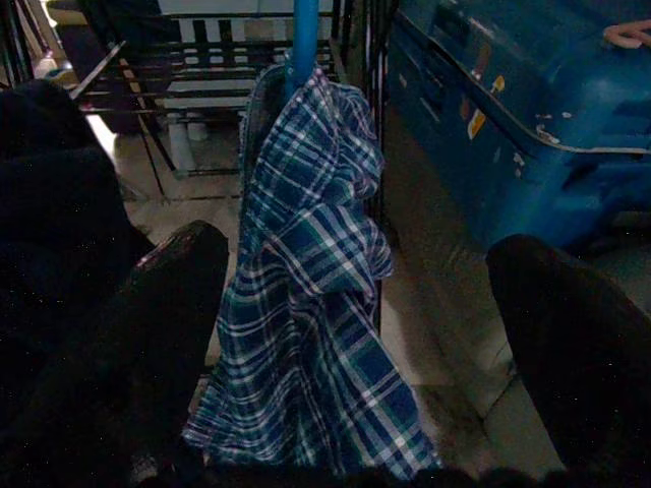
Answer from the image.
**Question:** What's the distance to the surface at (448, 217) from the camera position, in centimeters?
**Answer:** 60.5cm

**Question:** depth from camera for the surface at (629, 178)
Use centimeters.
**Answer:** 40.7cm

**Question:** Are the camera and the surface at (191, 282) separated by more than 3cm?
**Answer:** yes

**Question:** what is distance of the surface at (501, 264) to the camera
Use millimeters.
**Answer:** 95mm

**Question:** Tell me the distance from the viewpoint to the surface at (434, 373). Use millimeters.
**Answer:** 778mm

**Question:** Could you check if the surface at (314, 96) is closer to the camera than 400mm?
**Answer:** yes

